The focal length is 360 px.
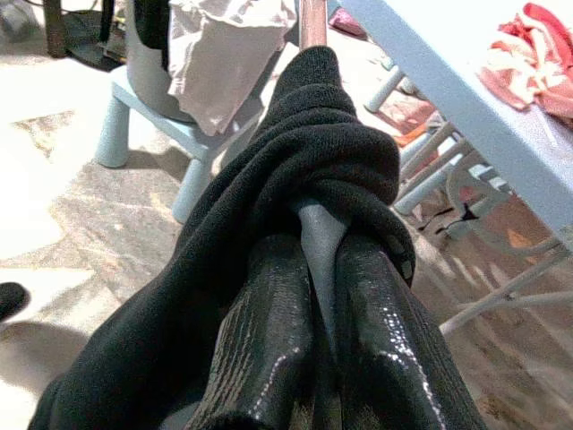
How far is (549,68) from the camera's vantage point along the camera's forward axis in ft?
1.32

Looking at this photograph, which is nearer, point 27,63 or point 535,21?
point 535,21

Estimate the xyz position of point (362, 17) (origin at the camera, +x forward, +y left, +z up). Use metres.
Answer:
(0.406, -0.085, 0.218)

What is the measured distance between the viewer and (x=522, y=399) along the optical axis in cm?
114.7

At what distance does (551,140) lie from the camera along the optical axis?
36.3cm

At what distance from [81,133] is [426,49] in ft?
3.14

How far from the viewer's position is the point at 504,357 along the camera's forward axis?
120.6cm

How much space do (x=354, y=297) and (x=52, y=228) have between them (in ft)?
3.15

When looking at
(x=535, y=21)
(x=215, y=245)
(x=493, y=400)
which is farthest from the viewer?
(x=493, y=400)

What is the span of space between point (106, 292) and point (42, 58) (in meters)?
0.77

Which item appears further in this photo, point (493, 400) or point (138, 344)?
point (493, 400)

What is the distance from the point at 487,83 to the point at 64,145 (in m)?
1.00

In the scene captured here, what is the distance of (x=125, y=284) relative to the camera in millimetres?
843

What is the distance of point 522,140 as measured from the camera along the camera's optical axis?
339mm

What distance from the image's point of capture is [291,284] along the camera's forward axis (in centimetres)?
6.4

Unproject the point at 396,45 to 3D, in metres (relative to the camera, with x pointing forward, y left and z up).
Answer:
(0.387, -0.117, 0.178)

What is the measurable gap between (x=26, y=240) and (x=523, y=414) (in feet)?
4.75

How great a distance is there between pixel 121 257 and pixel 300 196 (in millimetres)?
889

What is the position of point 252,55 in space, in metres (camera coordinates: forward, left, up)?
(0.600, 0.057, 0.259)

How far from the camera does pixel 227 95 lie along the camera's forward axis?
24.68 inches

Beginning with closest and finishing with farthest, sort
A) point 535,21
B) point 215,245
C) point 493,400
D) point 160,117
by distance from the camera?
point 215,245
point 535,21
point 160,117
point 493,400

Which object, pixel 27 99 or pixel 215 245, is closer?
pixel 215 245

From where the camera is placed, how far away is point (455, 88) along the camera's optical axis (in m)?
0.36
